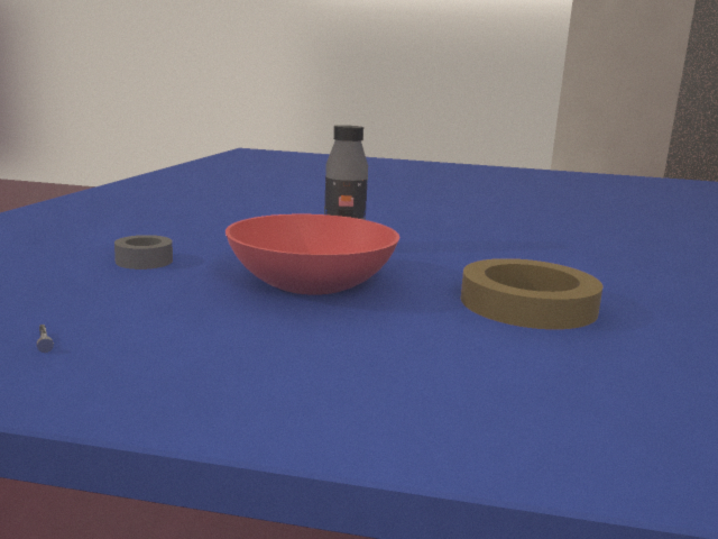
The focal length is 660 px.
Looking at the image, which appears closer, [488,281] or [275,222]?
[488,281]

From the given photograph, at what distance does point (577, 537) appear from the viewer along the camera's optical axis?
285 mm

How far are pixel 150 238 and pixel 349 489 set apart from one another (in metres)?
0.396

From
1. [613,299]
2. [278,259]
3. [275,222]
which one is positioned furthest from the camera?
[275,222]

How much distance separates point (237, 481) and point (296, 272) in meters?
0.218

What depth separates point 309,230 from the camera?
2.058 ft

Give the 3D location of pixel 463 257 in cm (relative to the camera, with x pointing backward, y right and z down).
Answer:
(-68.1, 10.8, -1.2)

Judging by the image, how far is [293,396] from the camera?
1.217ft

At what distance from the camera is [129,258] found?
23.00 inches

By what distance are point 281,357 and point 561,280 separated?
26.7cm

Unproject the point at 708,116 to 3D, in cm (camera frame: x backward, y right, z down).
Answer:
(-176.6, 93.6, -41.0)

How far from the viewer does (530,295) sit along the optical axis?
1.610 ft

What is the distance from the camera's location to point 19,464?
32.8cm

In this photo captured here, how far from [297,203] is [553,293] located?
1.603 feet

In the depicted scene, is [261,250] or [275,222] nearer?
[261,250]

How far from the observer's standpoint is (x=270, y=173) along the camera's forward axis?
1172 mm

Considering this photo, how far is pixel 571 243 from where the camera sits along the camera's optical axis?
2.520 feet

